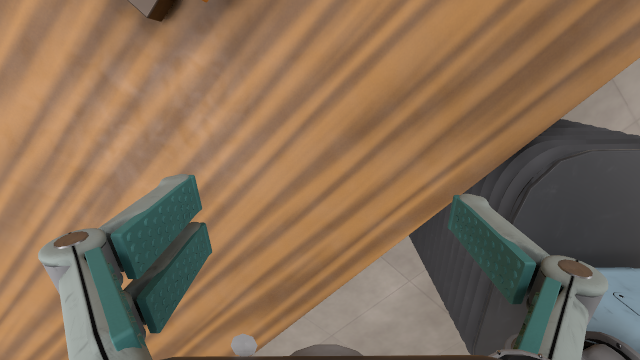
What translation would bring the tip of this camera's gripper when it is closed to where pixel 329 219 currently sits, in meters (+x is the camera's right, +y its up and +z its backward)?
(0.010, -0.038, -0.236)

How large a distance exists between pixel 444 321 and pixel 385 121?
168.2 cm

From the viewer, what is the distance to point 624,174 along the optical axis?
386 millimetres

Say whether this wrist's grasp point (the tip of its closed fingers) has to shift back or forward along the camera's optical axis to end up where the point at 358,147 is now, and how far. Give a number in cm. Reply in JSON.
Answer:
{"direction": "forward", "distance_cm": 19.6}

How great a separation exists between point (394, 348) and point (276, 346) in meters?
0.738

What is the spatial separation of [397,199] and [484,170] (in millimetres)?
113

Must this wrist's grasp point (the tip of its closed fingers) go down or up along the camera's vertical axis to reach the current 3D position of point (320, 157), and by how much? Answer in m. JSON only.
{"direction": "up", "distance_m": 0.044}

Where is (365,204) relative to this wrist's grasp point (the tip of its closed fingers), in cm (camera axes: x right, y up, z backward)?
(5.8, -1.7, -22.6)

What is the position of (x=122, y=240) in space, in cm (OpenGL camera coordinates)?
(-6.0, -1.8, -8.1)

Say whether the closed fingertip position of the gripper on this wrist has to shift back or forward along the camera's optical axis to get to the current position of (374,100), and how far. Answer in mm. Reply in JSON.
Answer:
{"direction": "forward", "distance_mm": 174}

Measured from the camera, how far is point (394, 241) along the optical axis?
15.00 inches

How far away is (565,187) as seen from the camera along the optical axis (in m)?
0.395

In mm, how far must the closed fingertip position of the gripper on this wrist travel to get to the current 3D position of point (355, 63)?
217

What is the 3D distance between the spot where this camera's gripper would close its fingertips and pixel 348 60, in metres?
0.216

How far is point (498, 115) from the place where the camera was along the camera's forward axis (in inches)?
12.25

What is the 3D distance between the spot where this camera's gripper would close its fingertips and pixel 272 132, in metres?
0.211

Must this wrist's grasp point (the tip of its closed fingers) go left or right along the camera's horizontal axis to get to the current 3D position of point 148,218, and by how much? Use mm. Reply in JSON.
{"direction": "left", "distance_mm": 62}

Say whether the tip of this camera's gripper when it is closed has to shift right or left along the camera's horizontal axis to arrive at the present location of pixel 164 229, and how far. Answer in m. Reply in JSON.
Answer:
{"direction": "left", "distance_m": 0.062}

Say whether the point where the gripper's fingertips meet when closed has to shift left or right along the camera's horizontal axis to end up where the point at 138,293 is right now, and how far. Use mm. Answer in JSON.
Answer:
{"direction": "left", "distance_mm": 69}

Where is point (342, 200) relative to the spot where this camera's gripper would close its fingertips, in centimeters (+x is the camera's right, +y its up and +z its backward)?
(2.7, -1.1, -22.4)
